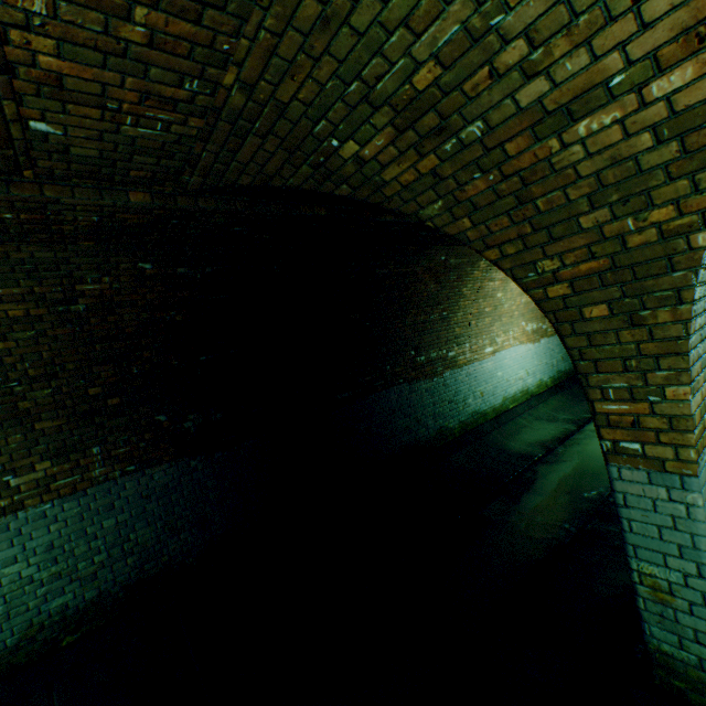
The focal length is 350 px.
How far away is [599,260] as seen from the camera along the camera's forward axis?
202 cm

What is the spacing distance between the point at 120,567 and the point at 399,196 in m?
5.36

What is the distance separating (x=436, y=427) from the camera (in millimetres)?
8148

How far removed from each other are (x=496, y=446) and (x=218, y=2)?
29.5 feet

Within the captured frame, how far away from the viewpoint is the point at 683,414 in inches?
79.9

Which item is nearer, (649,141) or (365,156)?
(649,141)

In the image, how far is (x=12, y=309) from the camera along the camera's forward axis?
3.41m

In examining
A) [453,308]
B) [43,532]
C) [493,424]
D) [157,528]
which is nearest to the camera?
[43,532]

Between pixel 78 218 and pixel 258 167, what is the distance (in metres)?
1.40

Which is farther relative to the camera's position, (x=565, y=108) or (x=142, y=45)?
(x=565, y=108)

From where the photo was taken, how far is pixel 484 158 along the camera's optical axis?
6.36ft

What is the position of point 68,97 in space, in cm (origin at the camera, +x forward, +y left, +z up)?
(167, 134, 121)

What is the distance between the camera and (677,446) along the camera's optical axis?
2.08 metres

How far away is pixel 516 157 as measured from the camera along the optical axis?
6.13 ft

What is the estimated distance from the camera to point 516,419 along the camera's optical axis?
9.76 m

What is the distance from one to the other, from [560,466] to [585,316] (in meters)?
6.56

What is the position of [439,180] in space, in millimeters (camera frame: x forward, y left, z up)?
(2156, -529, 1055)

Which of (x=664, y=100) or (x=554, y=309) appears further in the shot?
(x=554, y=309)

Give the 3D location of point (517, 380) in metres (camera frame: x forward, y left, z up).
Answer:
(10.45, -4.88, -0.80)

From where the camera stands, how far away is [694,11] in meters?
1.23

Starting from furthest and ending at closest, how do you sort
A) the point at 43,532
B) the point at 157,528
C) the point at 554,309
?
the point at 157,528
the point at 43,532
the point at 554,309

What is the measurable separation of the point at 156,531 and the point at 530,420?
9.10 meters

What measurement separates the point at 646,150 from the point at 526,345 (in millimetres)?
10180
